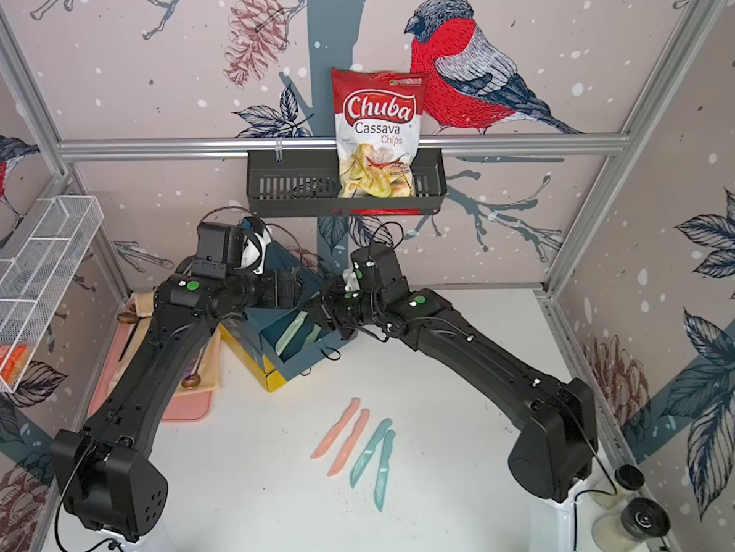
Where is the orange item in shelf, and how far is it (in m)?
(12, 368), 0.668 m
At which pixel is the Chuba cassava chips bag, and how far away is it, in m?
(378, 114), 0.833 m
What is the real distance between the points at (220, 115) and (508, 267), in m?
0.842
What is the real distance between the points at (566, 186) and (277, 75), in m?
0.726
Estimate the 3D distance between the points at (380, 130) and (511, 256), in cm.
59.9
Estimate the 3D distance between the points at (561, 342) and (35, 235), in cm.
120.0
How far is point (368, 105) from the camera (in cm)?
83.1
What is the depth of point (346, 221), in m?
1.153
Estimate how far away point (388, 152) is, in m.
0.854
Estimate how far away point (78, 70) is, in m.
0.848
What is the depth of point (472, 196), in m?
1.098
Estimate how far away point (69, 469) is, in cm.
45.0
